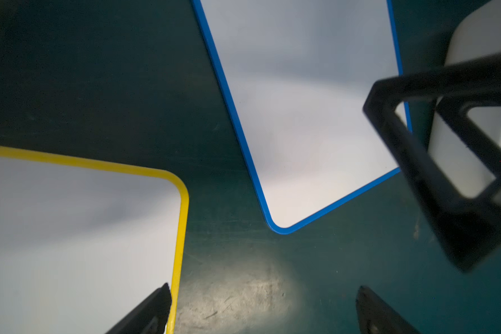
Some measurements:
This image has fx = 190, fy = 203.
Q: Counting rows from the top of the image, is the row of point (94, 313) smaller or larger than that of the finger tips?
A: Larger.
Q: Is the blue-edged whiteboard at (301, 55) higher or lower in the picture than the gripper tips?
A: Higher.
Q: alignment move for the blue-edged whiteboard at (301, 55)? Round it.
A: 0.04 m right, then 0.11 m up.
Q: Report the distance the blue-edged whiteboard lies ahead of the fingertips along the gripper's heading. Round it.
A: 0.14 m.
